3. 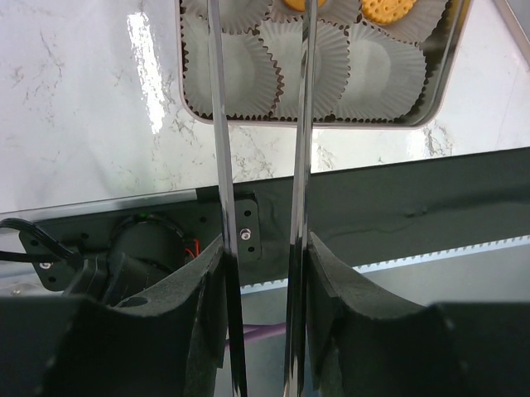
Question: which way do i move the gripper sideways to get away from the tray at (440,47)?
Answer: Left.

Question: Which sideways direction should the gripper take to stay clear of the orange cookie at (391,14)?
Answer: Left.

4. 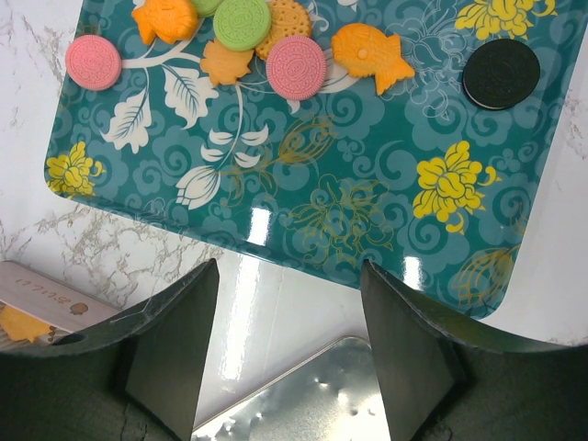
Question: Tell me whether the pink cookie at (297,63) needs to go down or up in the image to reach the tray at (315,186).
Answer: Down.

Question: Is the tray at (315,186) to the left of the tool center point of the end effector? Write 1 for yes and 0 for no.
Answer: 0

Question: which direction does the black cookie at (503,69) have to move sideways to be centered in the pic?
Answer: Left.

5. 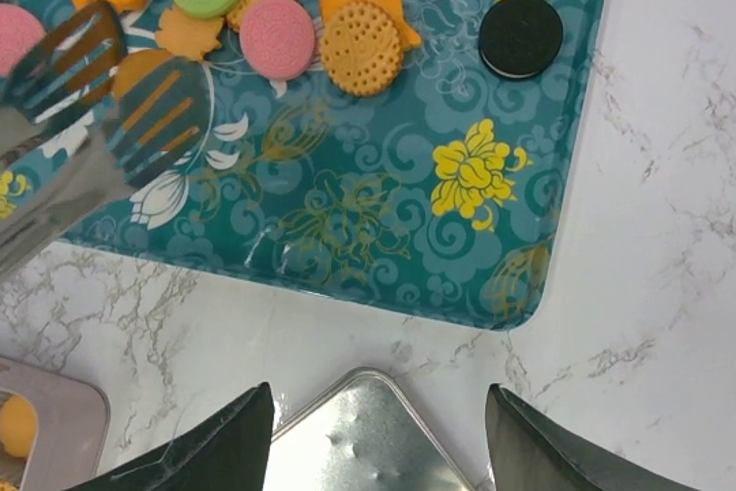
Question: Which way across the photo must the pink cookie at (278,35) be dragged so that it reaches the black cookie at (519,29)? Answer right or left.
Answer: Right.

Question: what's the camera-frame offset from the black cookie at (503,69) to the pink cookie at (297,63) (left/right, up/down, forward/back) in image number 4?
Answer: Left by 13.7 centimetres, then up by 1.3 centimetres, then forward by 2.3 centimetres.

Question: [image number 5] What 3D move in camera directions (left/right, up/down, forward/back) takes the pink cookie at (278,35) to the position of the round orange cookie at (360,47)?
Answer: Right by 4.8 centimetres, then down by 1.3 centimetres, then back by 1.1 centimetres.

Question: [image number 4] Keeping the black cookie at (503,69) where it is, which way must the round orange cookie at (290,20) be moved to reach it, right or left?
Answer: Right.

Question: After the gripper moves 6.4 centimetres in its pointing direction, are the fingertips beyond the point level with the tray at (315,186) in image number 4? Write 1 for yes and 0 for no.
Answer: 0

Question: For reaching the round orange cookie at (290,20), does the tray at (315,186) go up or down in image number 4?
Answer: Up.

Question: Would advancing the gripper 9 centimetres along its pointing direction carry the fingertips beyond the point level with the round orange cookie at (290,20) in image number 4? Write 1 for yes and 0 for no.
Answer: 0

